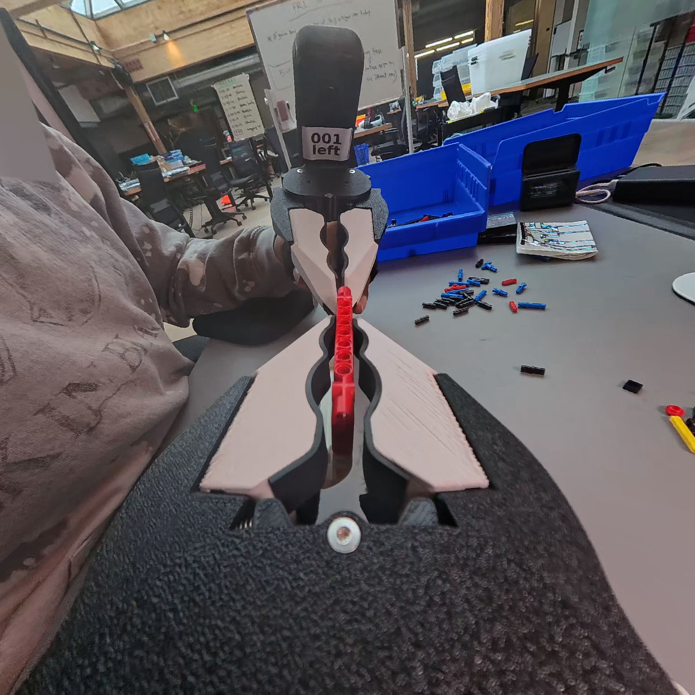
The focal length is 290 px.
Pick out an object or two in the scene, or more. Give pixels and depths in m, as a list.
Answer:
- booklet (556,240): 0.361 m
- long red holed beam (343,361): 0.105 m

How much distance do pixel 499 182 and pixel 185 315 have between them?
0.56m

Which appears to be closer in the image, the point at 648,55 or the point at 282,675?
the point at 282,675

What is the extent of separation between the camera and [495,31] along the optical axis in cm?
402.7

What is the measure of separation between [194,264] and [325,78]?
0.910 feet

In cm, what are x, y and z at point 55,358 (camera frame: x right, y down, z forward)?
(-19.2, 0.7, 19.2)

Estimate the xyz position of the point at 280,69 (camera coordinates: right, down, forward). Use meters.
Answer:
(-0.435, -1.811, 1.901)

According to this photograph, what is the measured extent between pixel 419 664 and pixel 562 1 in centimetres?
785.3

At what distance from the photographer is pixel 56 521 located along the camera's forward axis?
0.605ft

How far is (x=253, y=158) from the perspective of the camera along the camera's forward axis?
493.2 cm

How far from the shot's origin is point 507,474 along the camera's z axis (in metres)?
0.07

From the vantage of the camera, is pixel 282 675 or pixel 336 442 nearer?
pixel 282 675

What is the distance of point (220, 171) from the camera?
416.9cm

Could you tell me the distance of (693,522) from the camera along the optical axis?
0.14m

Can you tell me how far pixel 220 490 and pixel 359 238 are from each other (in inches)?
7.25

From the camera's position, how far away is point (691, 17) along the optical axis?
125.86 inches

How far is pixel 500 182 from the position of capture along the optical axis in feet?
1.68

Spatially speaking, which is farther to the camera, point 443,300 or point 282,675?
point 443,300
